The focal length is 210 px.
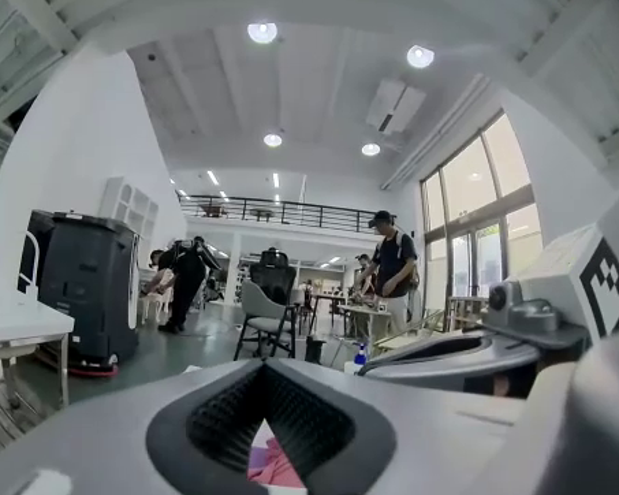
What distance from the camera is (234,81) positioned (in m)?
4.421

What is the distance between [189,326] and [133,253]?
1.821 m

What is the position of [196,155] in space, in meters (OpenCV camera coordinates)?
(-3.808, -3.326, 6.136)

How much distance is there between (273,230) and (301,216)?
3.699 ft

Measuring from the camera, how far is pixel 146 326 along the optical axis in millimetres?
1958

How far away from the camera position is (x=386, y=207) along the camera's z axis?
7094mm

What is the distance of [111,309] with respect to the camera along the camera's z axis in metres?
0.879

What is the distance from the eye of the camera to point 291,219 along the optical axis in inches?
268.18

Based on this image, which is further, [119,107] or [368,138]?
[368,138]

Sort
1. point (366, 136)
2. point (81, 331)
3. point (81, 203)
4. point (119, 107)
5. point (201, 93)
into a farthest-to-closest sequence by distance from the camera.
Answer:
point (366, 136), point (201, 93), point (119, 107), point (81, 203), point (81, 331)

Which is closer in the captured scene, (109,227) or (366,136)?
(109,227)

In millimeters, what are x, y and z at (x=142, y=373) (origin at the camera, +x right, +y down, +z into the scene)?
(-1099, 886, 963)

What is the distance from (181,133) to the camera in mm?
5881

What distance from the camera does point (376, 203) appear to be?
7102mm

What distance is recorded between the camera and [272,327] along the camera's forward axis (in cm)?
165.2

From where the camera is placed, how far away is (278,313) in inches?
61.72

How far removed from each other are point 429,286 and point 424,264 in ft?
2.113

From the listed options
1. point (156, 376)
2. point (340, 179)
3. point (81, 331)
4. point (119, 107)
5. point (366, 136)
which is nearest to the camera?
point (81, 331)

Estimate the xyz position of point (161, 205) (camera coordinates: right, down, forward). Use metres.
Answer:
(-2.709, -0.830, 3.174)

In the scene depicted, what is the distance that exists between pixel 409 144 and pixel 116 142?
6.955m

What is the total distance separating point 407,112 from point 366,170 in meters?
2.594

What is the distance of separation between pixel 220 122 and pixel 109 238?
6585 millimetres

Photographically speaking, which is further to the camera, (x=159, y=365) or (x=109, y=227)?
(x=159, y=365)
